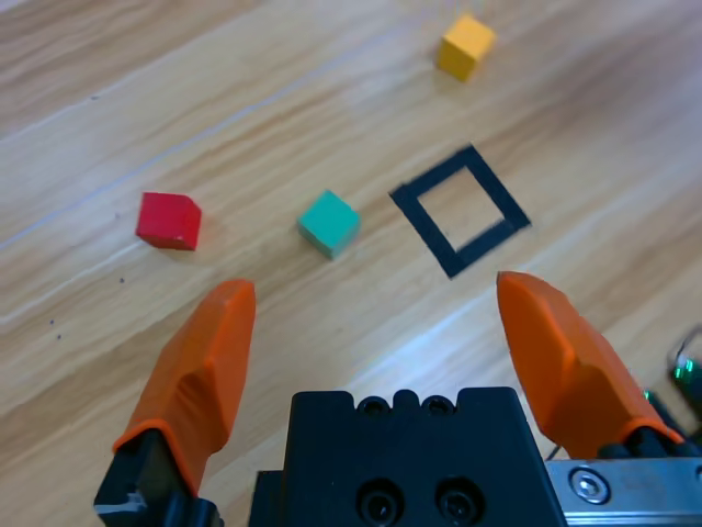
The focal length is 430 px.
[request] If I'm looking through this camera, how far away is the red cube at pixel x=169, y=219 in centimeters? Digits only.
[reply] 36.8
[request] need distance the green cube at pixel x=328, y=224 to the tape square at pixel x=461, y=210
Measure in centimeters. Digits only.
[reply] 13.8
[request] Tell me if the green cube at pixel x=328, y=224 is nearer to the camera than 71 centimetres. (yes/no)
[reply] yes
[request] What's the distance to the spot at x=190, y=161 from the camera position in centimeters? Digits only.
[reply] 42.6
[request] Is the tape square at pixel x=461, y=210 more than 20 centimetres from where the picture was taken? (yes/no)
[reply] yes
[request] Checking: how far is the spot at x=54, y=227 from my camera right now in centimeters? Digits only.
[reply] 40.6
[request] Estimate how far from the lens the yellow cube at pixel x=465, y=46 is. Measure in centimeters. Digits only.
[reply] 42.1
[request] At what distance from the camera does the spot at x=250, y=490 appear in centimeters? Digits only.
[reply] 35.8
